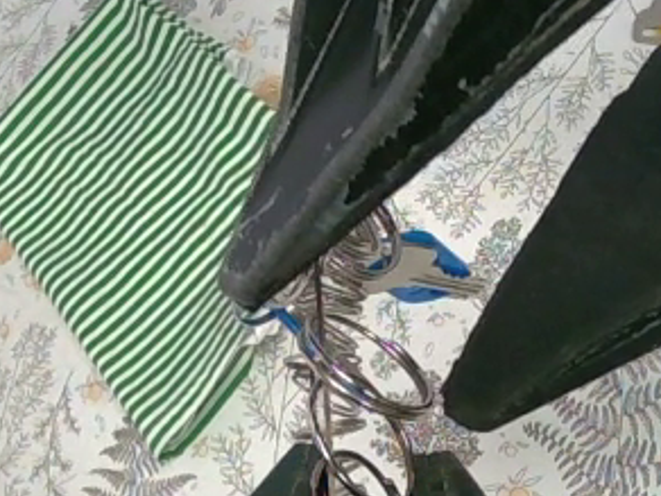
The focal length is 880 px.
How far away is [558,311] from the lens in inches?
5.30

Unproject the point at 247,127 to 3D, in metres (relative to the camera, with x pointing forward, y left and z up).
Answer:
(0.557, 0.050, 0.072)

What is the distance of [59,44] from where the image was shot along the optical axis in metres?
0.668

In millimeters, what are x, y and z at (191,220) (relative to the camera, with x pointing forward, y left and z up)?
(560, 86, 16)

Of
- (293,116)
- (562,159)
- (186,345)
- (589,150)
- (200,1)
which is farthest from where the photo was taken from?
(200,1)

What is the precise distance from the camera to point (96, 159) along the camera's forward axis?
607mm

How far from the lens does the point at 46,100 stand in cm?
63.1

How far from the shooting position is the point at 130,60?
0.614 m

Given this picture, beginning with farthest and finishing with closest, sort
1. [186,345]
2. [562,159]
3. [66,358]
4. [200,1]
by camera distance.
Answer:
[200,1], [66,358], [186,345], [562,159]

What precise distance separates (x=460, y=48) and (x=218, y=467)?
0.454 m

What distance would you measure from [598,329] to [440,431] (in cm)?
35.1

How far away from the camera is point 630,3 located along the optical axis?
19.44 inches

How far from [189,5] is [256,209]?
21.18 inches

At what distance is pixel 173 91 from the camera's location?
0.592m

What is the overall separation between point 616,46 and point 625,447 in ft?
0.719

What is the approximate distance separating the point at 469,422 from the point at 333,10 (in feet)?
0.216

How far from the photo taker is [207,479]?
1.693ft

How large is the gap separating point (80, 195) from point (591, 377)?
1.699ft

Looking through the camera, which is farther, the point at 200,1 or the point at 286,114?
the point at 200,1

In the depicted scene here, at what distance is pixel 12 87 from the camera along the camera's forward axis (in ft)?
2.217

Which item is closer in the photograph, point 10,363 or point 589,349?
point 589,349

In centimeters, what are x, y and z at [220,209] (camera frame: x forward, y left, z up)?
(55.3, 6.7, 2.2)

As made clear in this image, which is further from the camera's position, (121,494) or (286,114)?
(121,494)
